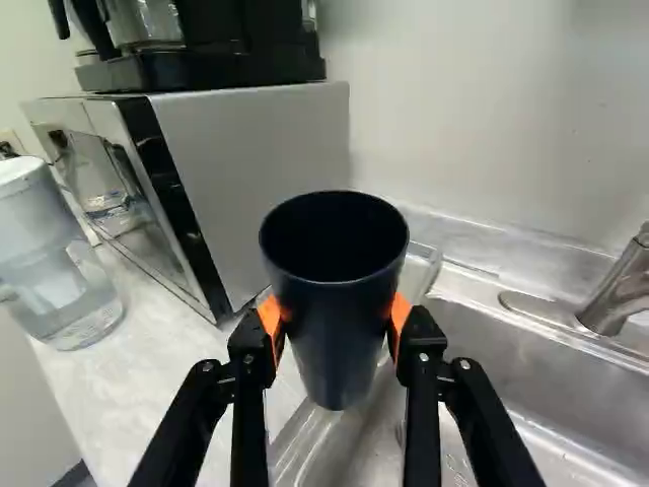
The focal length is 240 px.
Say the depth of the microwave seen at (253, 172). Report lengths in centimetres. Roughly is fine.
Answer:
32cm
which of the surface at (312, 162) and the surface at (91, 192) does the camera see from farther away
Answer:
the surface at (91, 192)
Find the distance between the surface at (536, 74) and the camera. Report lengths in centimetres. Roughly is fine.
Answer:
34cm
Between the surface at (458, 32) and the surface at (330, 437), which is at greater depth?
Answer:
the surface at (458, 32)
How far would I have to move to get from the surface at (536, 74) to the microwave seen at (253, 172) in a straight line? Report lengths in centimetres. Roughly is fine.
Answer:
43cm
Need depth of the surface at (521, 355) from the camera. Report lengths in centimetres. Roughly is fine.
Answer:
40cm
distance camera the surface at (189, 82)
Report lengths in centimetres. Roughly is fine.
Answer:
26cm
